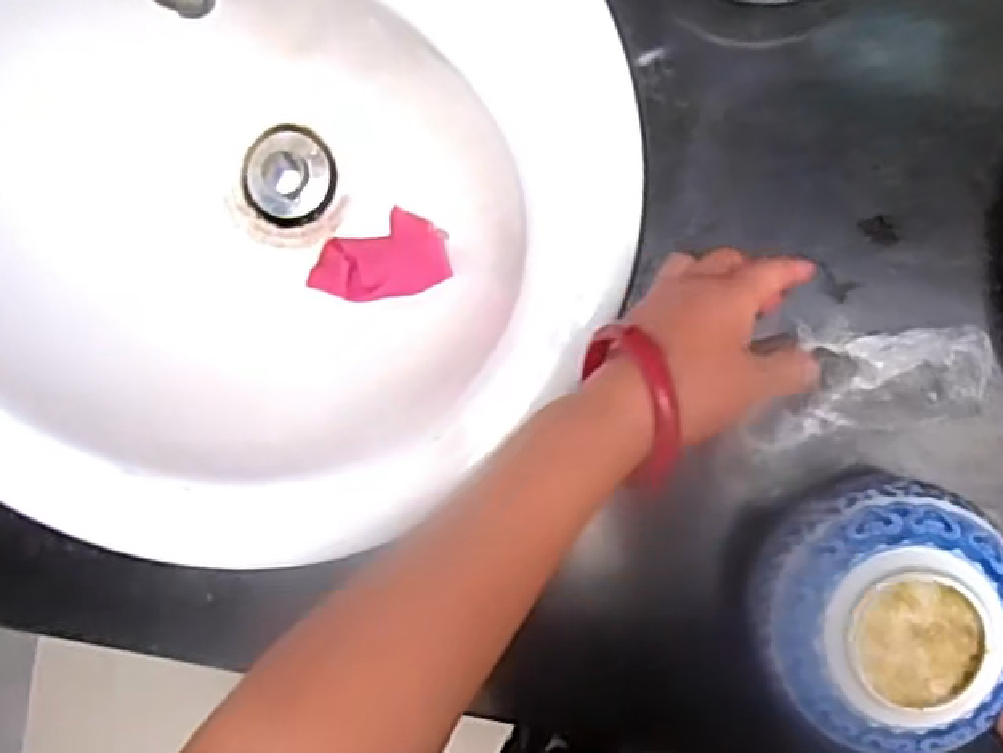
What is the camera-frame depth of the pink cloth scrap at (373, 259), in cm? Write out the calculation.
Edges: (311, 288), (439, 227)
Real size across the line of sight ~ 9.5 cm
Size in pixels = sqrt((439 - 311)**2 + (288 - 227)**2) = 142 px
Focal length ~ 970 px
Depth = focal length * real size / size in pixels = 970 * 9.5 / 142 = 64.9 cm
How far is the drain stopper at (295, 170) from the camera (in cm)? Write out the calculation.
Edges: (289, 124), (289, 229)
Real size across the line of sight ~ 7.3 cm
Size in pixels = 229 - 124 = 105 px
Depth = focal length * real size / size in pixels = 970 * 7.3 / 105 = 67.4 cm
